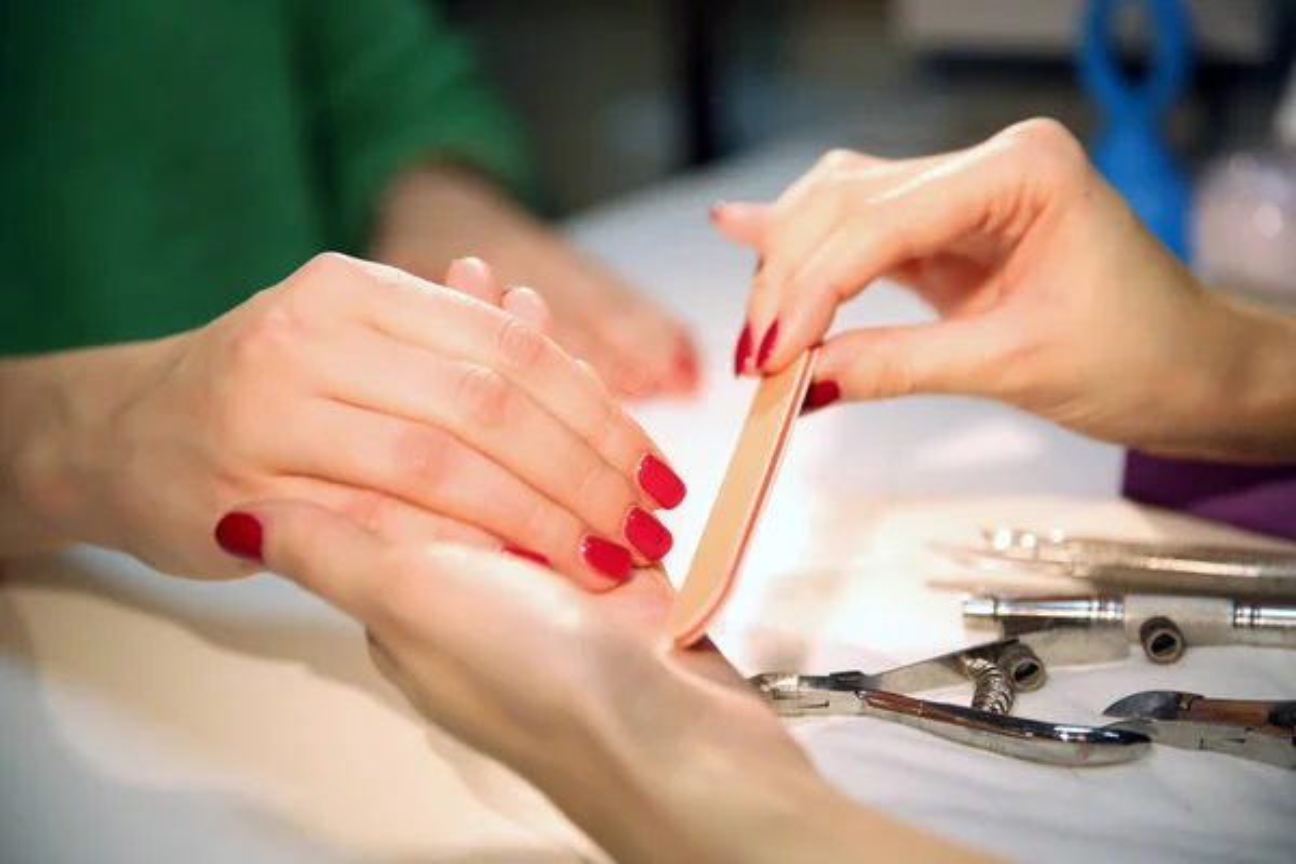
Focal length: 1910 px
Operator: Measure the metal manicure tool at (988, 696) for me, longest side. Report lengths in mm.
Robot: 103 mm
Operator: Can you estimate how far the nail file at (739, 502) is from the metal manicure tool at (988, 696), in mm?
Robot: 80 mm
